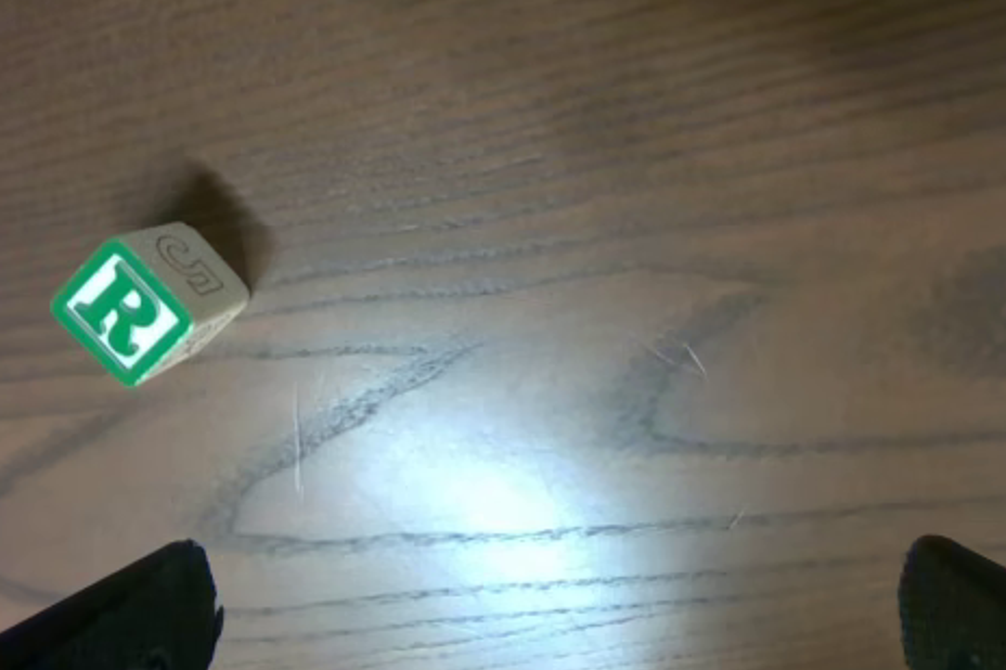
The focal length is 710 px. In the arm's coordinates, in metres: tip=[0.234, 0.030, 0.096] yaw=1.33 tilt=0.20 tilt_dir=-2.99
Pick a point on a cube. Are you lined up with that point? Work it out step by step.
Cube: at (150, 298)
Spot straight below the gripper: (577, 363)
Error right in the image ≈ -0.106 m
Error up in the image ≈ 0.022 m
Image right, in the arm's axes = (cos(yaw), sin(yaw)) = (cos(1.33), sin(1.33)) = (0.238, 0.971)
Image up, in the arm's axes = (-sin(yaw), cos(yaw)) = (-0.971, 0.238)
Move = error right * image right + error up * image up = -0.106 * (0.238, 0.971) + 0.022 * (-0.971, 0.238) = (-0.047, -0.098) m
New position = tip + move = (0.234, 0.030) + (-0.047, -0.098) = (0.187, -0.068) m
Distance to move = sqrt((-0.047)^2 + (-0.098)^2) = 0.109 m
Lined up (within 0.02 m)? 0.109 >= 0.02, so no
